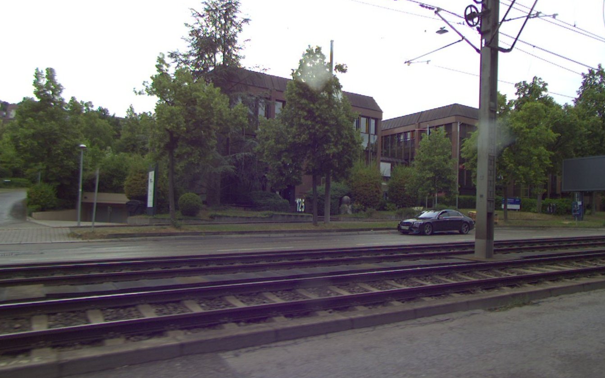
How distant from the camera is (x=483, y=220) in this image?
39.1 ft

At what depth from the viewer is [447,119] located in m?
49.3

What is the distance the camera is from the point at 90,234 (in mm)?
18862

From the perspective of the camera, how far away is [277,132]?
24.4 meters

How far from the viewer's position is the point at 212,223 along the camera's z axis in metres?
23.0

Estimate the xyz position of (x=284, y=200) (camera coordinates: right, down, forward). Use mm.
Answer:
(-1434, 824, 34934)

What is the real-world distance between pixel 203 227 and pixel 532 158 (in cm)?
2748

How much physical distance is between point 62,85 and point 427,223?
2777 centimetres

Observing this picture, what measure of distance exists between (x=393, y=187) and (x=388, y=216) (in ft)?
27.8

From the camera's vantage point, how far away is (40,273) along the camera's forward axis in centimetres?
838

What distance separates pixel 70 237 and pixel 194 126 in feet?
23.4

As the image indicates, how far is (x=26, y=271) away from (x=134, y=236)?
11.1 metres

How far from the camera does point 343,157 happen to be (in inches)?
973

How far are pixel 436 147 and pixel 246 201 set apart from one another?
49.7 feet

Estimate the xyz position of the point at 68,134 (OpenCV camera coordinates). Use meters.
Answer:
(-17.26, -3.85, 31.99)

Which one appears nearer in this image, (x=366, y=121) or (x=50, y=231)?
(x=50, y=231)

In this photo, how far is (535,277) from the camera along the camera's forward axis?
8669mm

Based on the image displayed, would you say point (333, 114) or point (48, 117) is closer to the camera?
point (333, 114)

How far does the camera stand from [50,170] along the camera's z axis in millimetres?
31239

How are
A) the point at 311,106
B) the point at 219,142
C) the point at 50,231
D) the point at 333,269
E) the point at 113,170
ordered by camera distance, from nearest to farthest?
the point at 333,269 → the point at 50,231 → the point at 311,106 → the point at 219,142 → the point at 113,170

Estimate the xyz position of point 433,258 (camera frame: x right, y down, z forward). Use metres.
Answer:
(3.10, 1.59, 10.70)

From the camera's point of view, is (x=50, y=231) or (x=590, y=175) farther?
(x=590, y=175)

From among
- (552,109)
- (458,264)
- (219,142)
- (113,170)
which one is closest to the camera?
(458,264)
